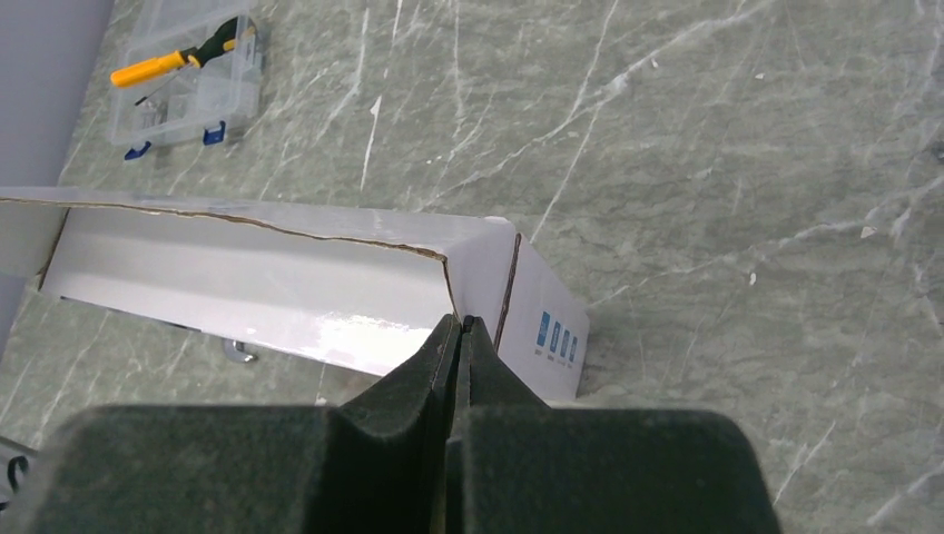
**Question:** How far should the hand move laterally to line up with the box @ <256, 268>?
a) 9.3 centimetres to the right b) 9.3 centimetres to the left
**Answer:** b

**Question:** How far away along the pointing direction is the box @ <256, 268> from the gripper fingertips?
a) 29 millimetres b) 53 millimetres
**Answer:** b

